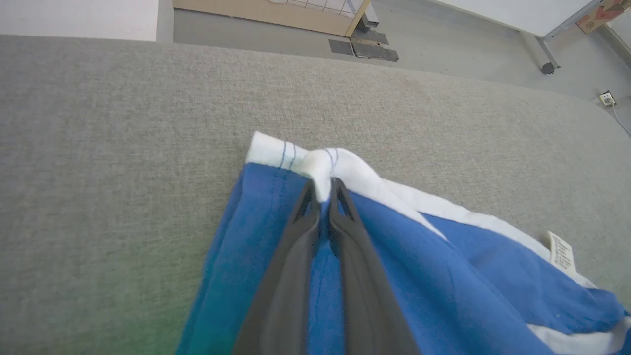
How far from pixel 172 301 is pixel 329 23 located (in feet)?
2.50

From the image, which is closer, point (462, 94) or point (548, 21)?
point (462, 94)

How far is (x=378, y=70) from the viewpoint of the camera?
0.21 metres

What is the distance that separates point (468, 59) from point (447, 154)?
102.7cm

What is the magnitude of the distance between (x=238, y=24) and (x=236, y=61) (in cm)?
57.2

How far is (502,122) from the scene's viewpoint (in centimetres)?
24.1

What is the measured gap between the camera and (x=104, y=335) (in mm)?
85

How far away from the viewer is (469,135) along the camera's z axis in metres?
0.21

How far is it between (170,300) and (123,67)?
0.12m

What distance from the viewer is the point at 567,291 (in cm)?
16.1

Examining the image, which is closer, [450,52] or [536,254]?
[536,254]

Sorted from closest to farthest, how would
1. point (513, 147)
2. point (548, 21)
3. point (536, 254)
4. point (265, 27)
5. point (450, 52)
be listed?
point (536, 254) → point (513, 147) → point (265, 27) → point (450, 52) → point (548, 21)

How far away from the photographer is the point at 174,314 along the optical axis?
0.10 meters

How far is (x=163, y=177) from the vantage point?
11.4 cm

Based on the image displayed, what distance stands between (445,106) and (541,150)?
0.13m

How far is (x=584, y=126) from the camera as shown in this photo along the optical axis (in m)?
0.32

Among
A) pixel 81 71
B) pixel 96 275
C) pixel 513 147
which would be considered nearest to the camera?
pixel 96 275

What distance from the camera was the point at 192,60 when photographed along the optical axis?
0.489 ft

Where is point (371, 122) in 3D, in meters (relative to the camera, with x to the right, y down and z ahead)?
(0.042, -0.034, 0.176)

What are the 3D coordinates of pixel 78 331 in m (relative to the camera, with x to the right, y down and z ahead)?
(-0.086, 0.060, 0.083)

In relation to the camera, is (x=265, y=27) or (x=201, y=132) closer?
(x=201, y=132)

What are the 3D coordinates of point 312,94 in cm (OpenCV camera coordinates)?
(-0.1, -5.1, 16.9)
